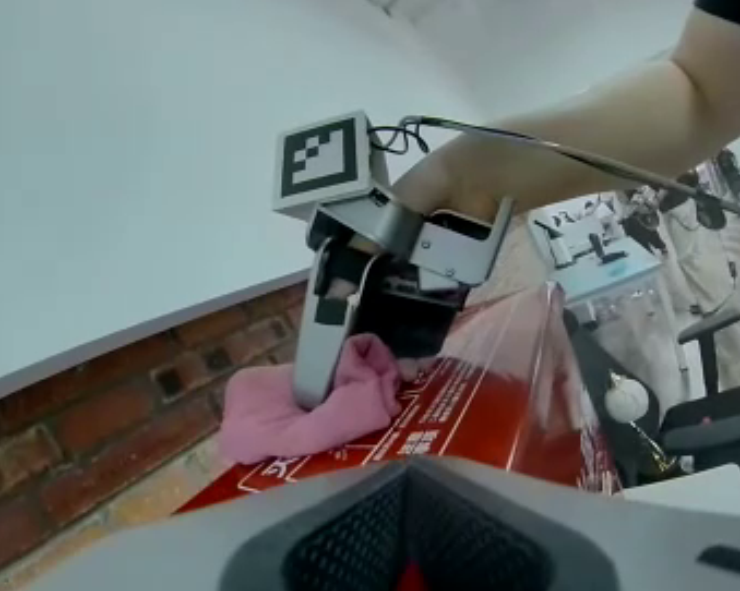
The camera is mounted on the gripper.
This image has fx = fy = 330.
What's the distance between the point at <184, 341> and the point at <359, 83>? [metres]
0.838
Of the point at <359, 83> and the point at <184, 341>, which is a longer way from the camera?
point at <359, 83>
What's the depth of the point at <177, 29> in this frame? [metres]
0.419
